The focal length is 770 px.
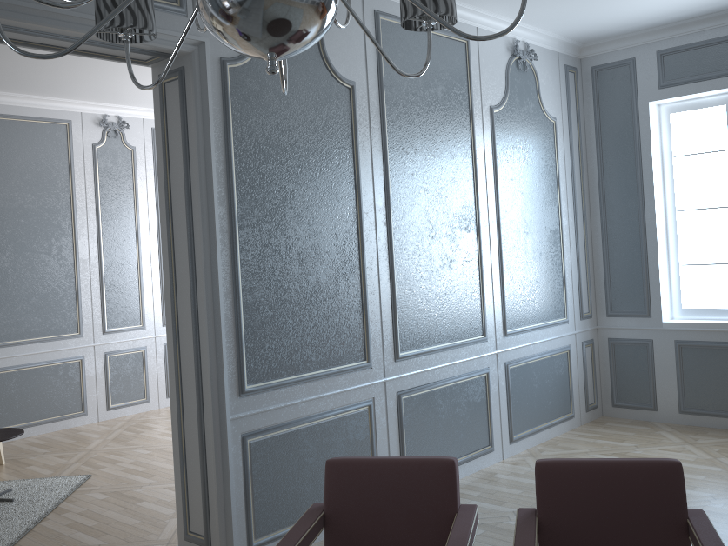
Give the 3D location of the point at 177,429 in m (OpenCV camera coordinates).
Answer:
(-0.81, 0.68, 3.41)

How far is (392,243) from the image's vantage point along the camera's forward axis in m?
4.02

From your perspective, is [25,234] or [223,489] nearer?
[223,489]

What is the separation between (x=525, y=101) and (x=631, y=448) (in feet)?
7.62

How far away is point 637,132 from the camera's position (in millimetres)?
5363

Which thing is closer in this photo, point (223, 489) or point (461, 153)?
point (223, 489)

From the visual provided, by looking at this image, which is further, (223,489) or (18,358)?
(18,358)

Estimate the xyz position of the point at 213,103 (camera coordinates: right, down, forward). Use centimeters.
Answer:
(-63, -72, 324)

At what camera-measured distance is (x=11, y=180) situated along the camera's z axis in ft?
20.5

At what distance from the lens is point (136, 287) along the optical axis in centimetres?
702

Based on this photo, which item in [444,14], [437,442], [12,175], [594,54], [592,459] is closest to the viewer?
[444,14]

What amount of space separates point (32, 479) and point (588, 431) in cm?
364

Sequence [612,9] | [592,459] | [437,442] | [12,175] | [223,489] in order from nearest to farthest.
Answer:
[592,459] < [223,489] < [437,442] < [612,9] < [12,175]

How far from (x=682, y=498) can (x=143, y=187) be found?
5.79 meters

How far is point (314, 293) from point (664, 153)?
3123 mm

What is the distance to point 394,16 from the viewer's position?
13.4ft

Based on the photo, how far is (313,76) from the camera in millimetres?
3656

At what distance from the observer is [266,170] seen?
344 cm

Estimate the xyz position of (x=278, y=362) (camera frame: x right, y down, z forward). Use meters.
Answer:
(-0.38, 0.40, 3.47)

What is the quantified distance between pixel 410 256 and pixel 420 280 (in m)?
0.15

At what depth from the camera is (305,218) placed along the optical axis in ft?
11.8

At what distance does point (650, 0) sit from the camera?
4.56 metres

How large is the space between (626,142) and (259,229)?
3.18 meters
